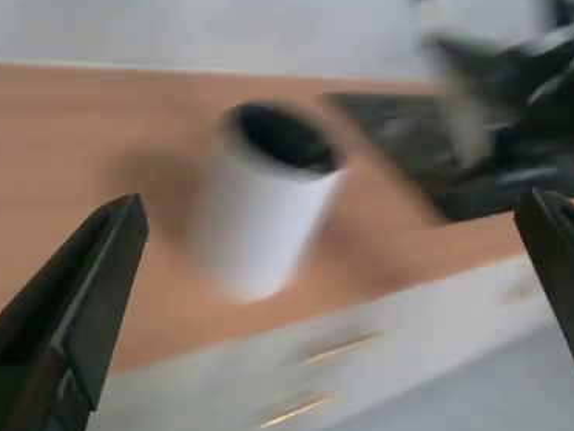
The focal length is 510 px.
Which is closer: the holder at (259,200), the spot at (398,257)?
Options: the spot at (398,257) | the holder at (259,200)
the holder at (259,200)
I need to know which of the spot at (133,84) and the spot at (392,153) is farther from the camera.
Options: the spot at (392,153) | the spot at (133,84)
the spot at (392,153)
In this picture, how far from the camera is the spot at (81,96)?
Options: 179.2 cm | 85.6 cm
85.6 cm
How far is the spot at (135,147) from me, looking through this camera?
Options: 79.8 cm | 168.7 cm
79.8 cm
In terms of distance from the camera, by what margin does the spot at (550,400) exceed the spot at (31,59)?
Options: 151.5 cm | 244.0 cm | 94.1 cm | 392.8 cm
94.1 cm
how far between the holder at (259,200) and the spot at (81,96)
Options: 48.0 cm | 91.7 cm
48.0 cm
How far is it from the spot at (133,84) over to the spot at (392,153)?
Options: 39.2 cm | 28.0 cm | 20.0 cm | 55.0 cm
55.0 cm
